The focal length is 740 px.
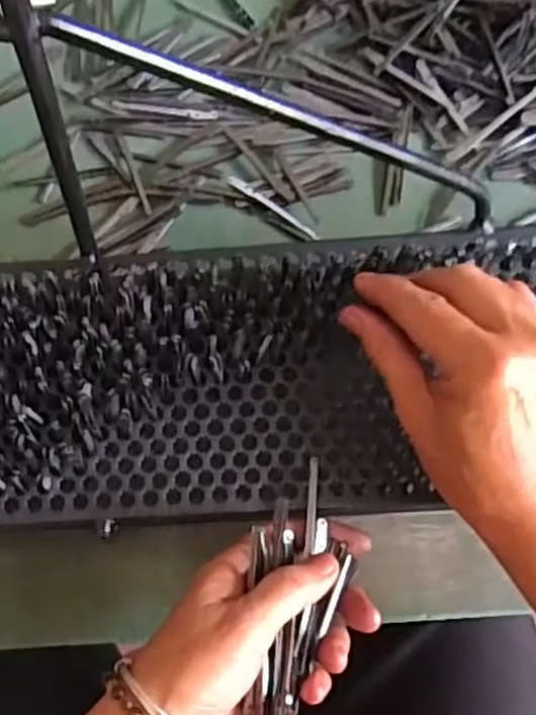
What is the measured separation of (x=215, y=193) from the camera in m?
0.49

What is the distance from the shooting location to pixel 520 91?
518 millimetres

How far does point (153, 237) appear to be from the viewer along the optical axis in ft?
1.56

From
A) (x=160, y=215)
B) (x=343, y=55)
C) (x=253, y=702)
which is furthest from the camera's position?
(x=343, y=55)

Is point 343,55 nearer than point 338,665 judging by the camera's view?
No

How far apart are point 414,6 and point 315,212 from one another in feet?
0.48

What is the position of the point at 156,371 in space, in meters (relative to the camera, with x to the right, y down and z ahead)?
(-0.059, 0.009, 0.384)

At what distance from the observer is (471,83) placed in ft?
1.71

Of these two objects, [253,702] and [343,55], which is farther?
[343,55]

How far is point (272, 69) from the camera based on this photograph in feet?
1.70

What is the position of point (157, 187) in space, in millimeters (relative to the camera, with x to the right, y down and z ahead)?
(-73, -105, 487)

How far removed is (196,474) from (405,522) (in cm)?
14.1

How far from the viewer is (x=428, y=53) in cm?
52.3

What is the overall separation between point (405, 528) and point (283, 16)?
34.0cm

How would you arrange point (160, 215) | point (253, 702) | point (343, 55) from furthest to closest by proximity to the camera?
point (343, 55), point (160, 215), point (253, 702)

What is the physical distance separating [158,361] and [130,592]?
136mm

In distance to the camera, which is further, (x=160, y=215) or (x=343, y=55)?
(x=343, y=55)

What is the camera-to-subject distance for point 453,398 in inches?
12.63

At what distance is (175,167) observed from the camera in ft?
1.62

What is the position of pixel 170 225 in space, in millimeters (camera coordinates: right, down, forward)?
(-64, -80, 479)

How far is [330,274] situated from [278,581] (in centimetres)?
16.0

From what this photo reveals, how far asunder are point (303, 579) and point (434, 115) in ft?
1.06

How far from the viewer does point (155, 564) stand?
41.1cm
